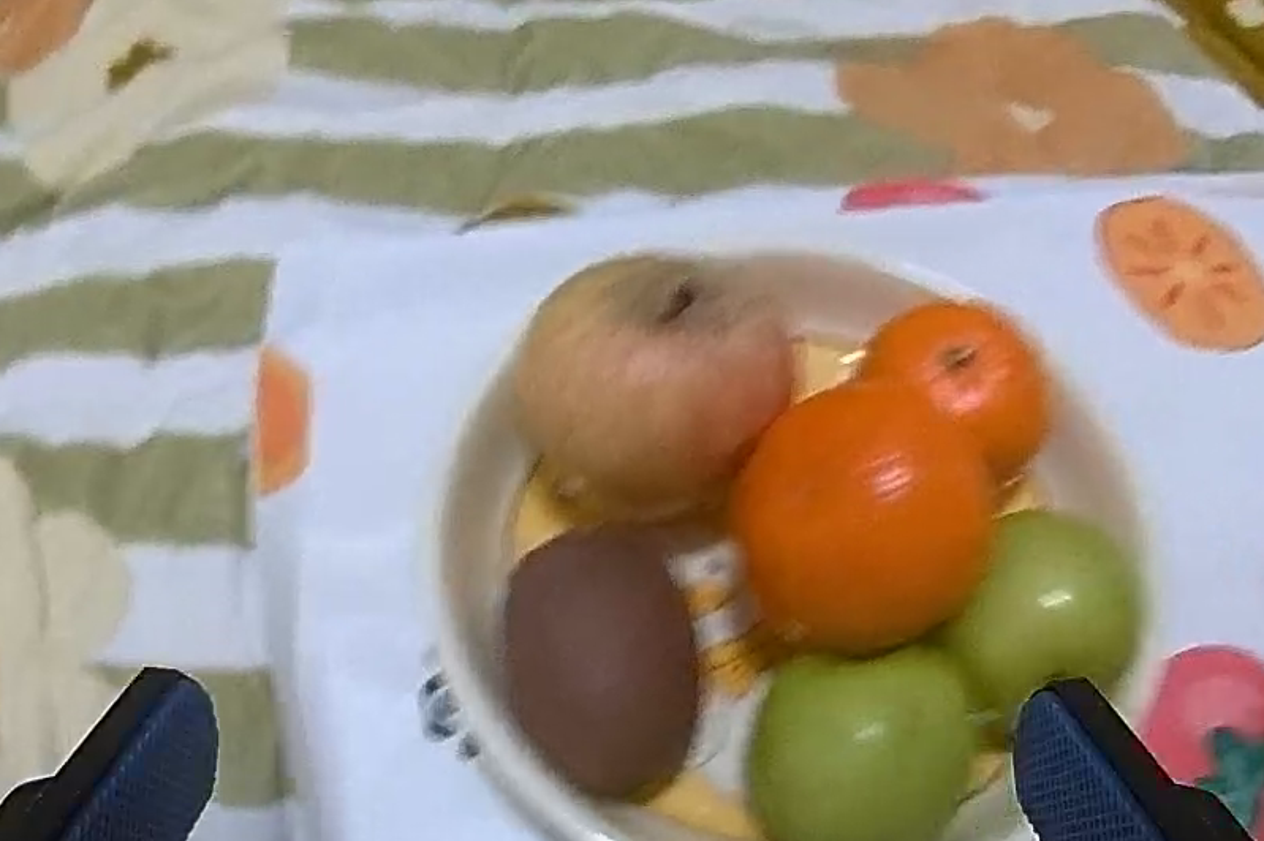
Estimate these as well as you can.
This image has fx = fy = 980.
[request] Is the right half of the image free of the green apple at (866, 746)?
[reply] no
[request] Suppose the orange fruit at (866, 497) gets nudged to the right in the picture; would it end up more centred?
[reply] no
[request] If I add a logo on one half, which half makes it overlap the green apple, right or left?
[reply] right
